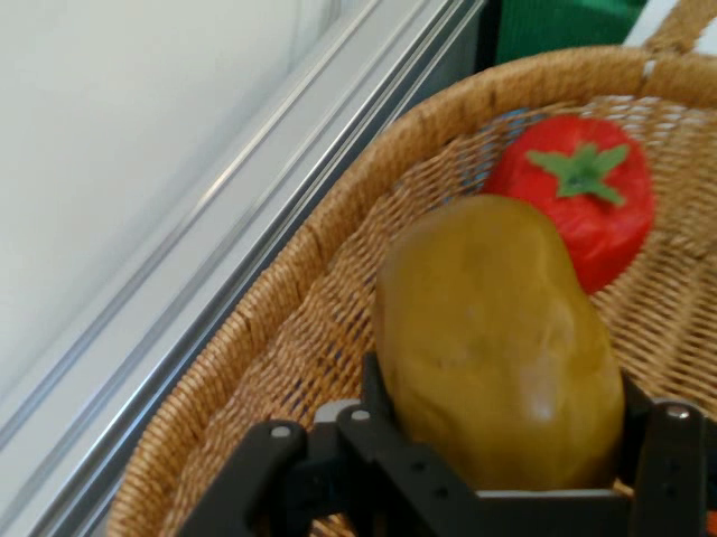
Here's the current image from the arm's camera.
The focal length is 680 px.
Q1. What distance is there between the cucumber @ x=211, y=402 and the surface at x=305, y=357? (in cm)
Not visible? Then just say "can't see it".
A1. can't see it

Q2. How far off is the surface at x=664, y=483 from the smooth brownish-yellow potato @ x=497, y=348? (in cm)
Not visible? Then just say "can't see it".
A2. 4.0 cm.

